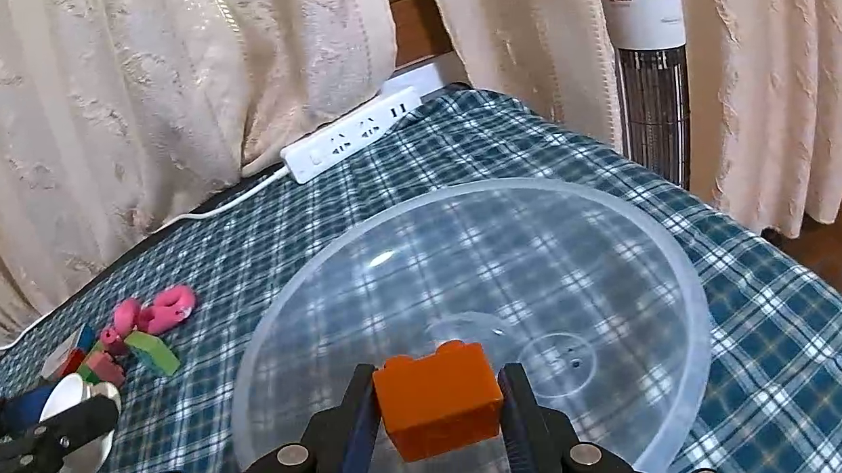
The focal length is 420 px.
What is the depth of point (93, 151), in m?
0.438
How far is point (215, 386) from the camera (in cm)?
24.6
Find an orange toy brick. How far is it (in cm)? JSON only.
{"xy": [441, 400], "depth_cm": 10.3}
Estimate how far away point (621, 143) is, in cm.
53.5
